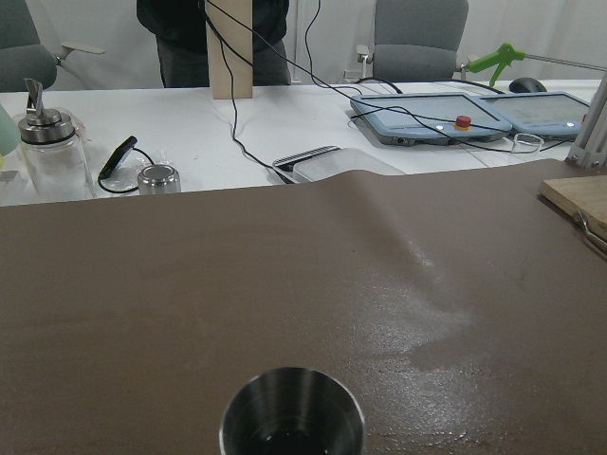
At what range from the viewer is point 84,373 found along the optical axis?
28.8 centimetres

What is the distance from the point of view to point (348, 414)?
155 millimetres

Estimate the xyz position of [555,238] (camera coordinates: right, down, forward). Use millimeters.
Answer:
(260, 9, 456)

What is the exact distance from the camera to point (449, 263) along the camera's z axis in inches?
16.10

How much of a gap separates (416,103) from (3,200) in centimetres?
81.7

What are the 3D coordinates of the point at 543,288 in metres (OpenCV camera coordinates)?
(0.212, 0.052, 0.389)

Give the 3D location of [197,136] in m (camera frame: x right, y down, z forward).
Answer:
(-0.208, -0.184, 0.863)

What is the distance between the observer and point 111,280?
0.361 m

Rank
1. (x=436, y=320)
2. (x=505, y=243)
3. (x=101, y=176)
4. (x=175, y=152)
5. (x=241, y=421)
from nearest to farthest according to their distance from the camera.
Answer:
1. (x=241, y=421)
2. (x=436, y=320)
3. (x=505, y=243)
4. (x=101, y=176)
5. (x=175, y=152)

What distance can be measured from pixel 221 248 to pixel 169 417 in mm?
168

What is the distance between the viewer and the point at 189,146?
821 millimetres

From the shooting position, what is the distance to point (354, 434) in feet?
0.495

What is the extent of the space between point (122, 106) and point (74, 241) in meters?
0.658

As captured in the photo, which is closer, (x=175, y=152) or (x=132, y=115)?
(x=175, y=152)

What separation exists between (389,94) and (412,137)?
0.717ft

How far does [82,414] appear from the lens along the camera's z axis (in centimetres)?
26.4

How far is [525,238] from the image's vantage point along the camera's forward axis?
452 mm

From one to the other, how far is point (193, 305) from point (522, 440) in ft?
0.794

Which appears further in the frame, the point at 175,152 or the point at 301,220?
the point at 175,152

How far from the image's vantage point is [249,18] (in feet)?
3.162

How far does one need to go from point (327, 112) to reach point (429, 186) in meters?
0.542

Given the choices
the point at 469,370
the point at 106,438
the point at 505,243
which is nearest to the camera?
the point at 106,438
